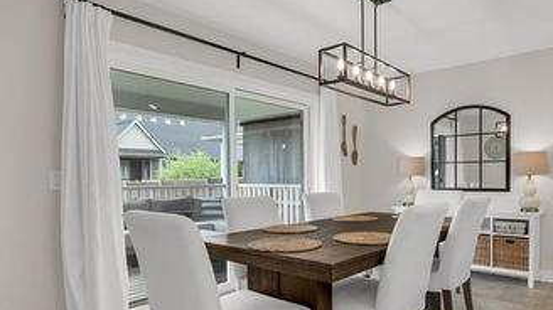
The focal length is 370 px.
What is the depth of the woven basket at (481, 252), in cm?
385.3
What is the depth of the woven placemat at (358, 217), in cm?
309.1
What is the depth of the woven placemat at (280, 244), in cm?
188.9
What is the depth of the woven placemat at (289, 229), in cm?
245.2
